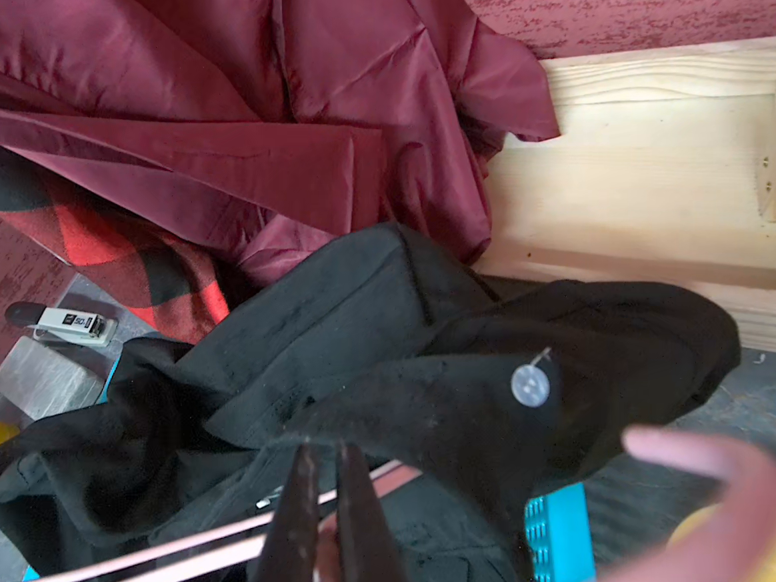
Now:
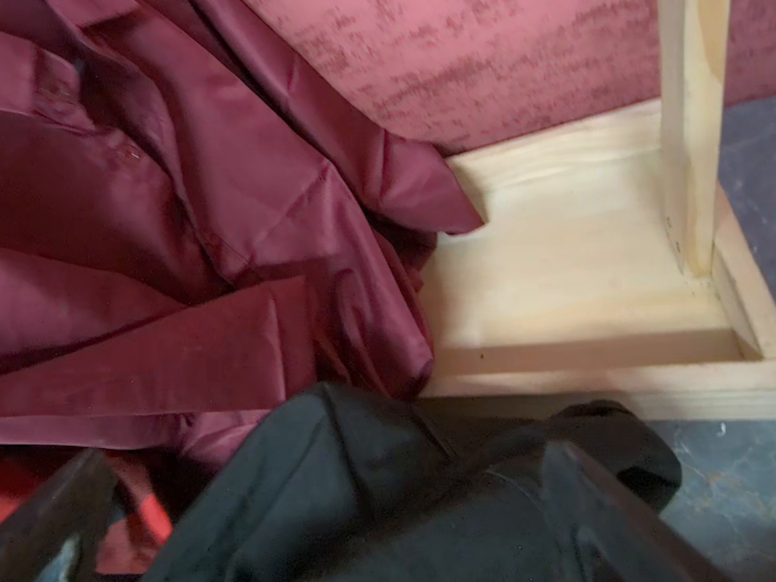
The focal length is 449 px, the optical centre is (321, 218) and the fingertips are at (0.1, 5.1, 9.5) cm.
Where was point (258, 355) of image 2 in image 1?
[333, 184]
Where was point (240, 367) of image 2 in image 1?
[316, 189]
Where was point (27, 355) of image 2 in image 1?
[129, 115]
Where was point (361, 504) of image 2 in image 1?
[427, 321]
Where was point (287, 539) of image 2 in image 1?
[348, 338]
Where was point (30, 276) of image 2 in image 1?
[145, 34]
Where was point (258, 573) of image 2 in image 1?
[312, 360]
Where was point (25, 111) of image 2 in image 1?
out of view
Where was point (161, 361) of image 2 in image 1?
[252, 154]
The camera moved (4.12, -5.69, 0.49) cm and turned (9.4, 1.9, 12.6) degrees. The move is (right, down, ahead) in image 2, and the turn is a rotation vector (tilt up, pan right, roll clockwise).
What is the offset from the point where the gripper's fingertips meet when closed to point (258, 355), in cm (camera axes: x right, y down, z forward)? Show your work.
Same point in image 1: (333, 184)
Lens distortion: small, but non-square pixels can throw off triangulation
Depth by eye ≈ 29.5 cm
Right of the camera ≈ -4.2 cm
Down from the camera ≈ 8.4 cm
Offset = (right, down, depth) − fingertips = (-4.2, 8.4, 29.5) − (0.1, 5.1, 9.5) = (-4.3, 3.3, 20.0) cm
If I closed now, would that point be between the fingertips? no
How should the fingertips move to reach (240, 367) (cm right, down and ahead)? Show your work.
Same point in image 1: (316, 189)
Lens distortion: small, but non-square pixels can throw off triangulation
Depth by eye ≈ 28.4 cm
Right of the camera ≈ -5.1 cm
Down from the camera ≈ 8.8 cm
Offset = (right, down, depth) − fingertips = (-5.1, 8.8, 28.4) − (0.1, 5.1, 9.5) = (-5.2, 3.7, 18.9) cm
If I closed now, would that point be between the fingertips? no
